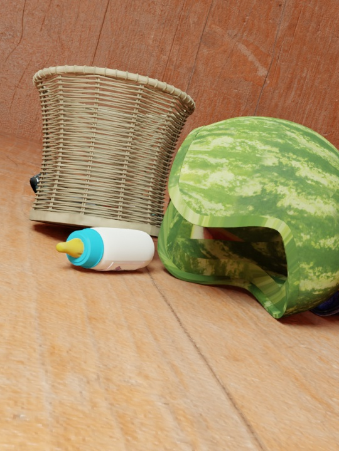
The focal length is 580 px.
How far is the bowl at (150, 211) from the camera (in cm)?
118.7
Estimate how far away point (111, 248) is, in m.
0.65
